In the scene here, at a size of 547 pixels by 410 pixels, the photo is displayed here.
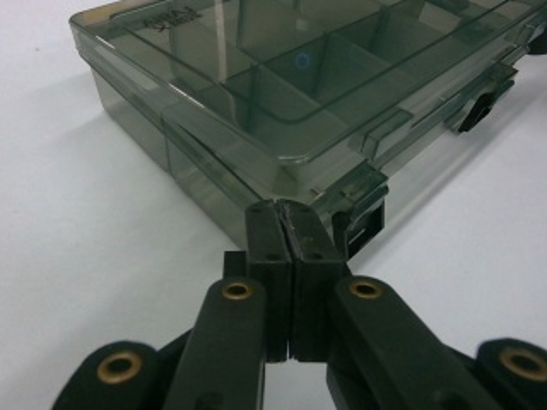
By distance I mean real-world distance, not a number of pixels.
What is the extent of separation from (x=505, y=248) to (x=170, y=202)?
0.493 ft

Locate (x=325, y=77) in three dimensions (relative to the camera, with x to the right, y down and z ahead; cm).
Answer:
(2.7, -6.6, 19.5)

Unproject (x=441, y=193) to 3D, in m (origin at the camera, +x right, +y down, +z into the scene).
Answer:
(0.082, -0.005, 0.187)

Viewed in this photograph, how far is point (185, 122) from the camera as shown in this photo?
0.131m

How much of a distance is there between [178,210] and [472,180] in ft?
0.487

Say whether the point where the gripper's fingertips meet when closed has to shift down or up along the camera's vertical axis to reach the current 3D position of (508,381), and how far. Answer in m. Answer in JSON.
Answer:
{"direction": "down", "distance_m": 0.017}

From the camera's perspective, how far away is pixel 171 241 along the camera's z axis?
149mm

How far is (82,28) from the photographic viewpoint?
15.6cm

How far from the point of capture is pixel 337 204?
0.128m

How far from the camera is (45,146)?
0.168m

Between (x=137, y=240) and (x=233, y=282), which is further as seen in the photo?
(x=137, y=240)

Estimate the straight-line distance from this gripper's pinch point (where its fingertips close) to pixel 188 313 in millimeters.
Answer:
49

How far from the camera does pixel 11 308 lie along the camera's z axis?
0.122 m

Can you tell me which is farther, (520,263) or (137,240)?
(520,263)

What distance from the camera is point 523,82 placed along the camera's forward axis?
26.3cm

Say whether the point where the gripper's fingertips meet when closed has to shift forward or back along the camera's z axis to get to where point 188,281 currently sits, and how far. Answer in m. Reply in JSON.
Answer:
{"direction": "forward", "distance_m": 0.026}

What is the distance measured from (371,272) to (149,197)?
0.326ft

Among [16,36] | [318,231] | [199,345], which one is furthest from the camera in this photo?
[16,36]

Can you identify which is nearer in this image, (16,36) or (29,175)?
(29,175)

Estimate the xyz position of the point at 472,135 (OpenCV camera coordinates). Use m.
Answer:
(0.113, -0.039, 0.218)

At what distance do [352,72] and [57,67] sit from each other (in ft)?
0.542

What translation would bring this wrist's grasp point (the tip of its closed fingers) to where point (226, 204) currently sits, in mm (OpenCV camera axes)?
(-19, -8, 18)

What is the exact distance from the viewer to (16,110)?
179 mm

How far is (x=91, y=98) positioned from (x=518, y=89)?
0.880 feet

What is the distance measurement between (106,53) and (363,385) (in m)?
0.151

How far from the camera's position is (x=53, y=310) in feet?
0.408

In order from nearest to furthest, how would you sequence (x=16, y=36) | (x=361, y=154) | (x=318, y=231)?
(x=318, y=231), (x=361, y=154), (x=16, y=36)
